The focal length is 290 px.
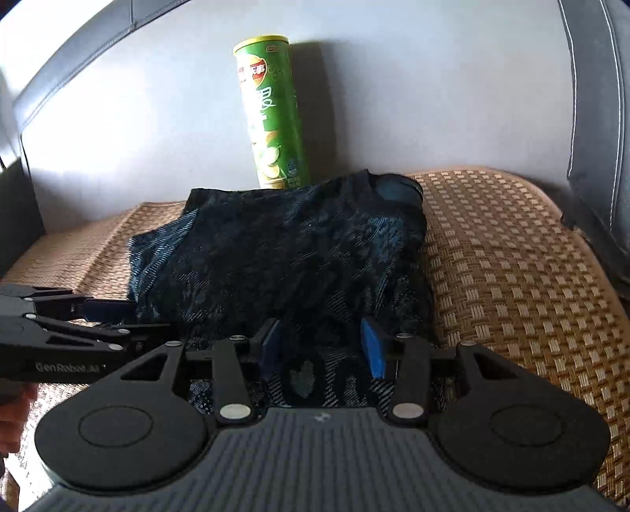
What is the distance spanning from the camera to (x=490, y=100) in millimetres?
318

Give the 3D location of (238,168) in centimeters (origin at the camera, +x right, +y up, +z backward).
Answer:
(-13.1, 15.7, -43.1)

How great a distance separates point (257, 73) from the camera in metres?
0.299

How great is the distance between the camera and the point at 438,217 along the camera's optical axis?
0.904 ft

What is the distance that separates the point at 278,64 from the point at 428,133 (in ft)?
0.735

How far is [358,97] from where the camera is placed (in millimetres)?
355

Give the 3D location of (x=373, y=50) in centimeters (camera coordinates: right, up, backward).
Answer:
(7.0, 29.6, -31.4)

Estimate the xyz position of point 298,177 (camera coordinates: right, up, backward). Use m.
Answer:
(-0.030, 0.119, -0.372)

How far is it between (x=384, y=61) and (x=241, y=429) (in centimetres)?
42.6

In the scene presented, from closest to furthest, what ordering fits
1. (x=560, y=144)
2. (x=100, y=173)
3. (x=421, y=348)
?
(x=421, y=348)
(x=560, y=144)
(x=100, y=173)

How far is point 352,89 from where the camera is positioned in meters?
0.351

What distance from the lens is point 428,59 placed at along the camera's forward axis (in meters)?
0.307

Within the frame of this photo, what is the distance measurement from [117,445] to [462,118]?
459mm

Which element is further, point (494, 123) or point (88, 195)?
point (88, 195)

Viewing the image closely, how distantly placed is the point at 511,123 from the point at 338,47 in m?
0.271

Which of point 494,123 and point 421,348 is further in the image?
point 494,123

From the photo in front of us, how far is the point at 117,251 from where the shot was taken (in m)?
0.354

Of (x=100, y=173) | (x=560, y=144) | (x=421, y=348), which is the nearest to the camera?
(x=421, y=348)

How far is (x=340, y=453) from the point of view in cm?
4.7

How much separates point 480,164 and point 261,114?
1.037 ft

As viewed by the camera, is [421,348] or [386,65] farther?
[386,65]

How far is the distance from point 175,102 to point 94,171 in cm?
25.1

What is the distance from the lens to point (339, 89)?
352mm
